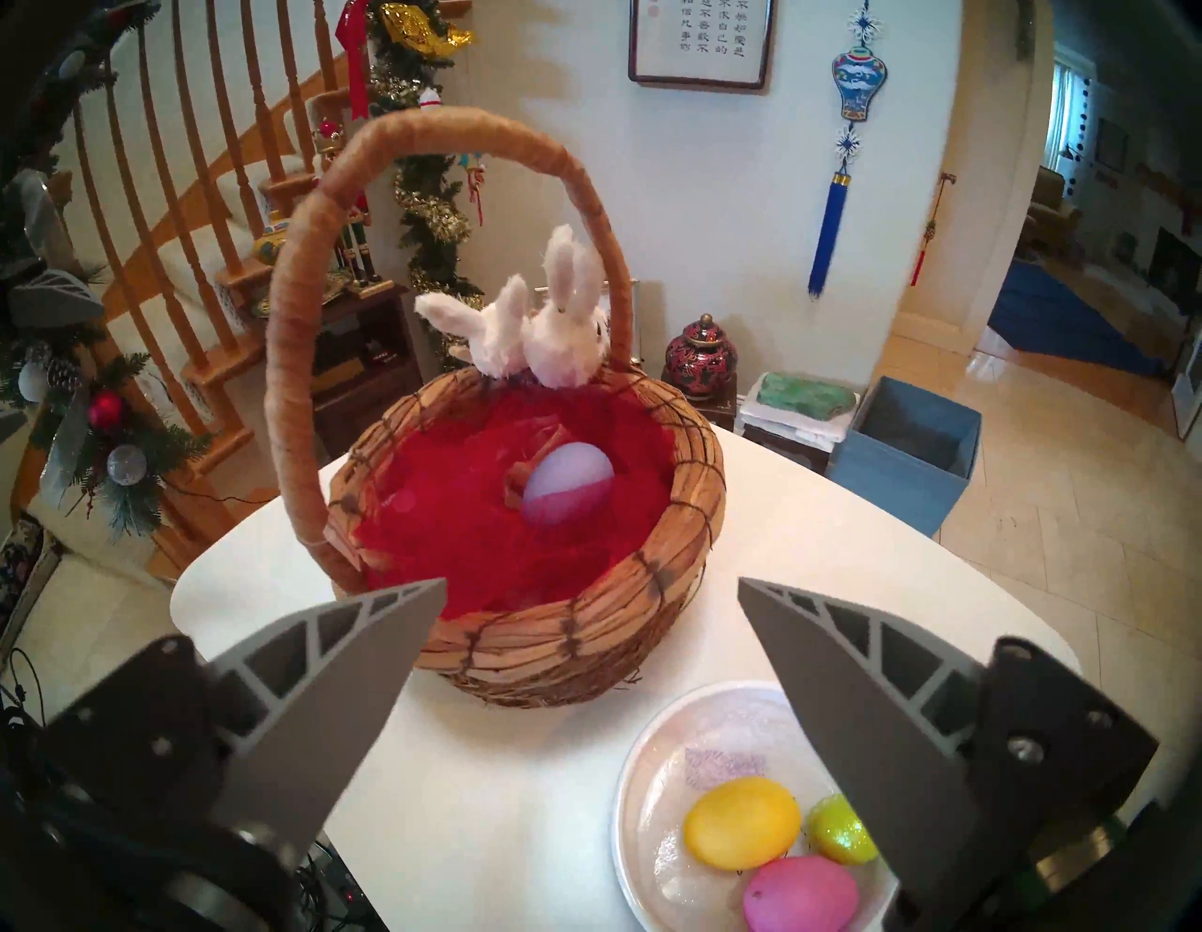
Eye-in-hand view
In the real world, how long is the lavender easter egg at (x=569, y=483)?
The longest side of the lavender easter egg at (x=569, y=483) is approximately 5 cm.

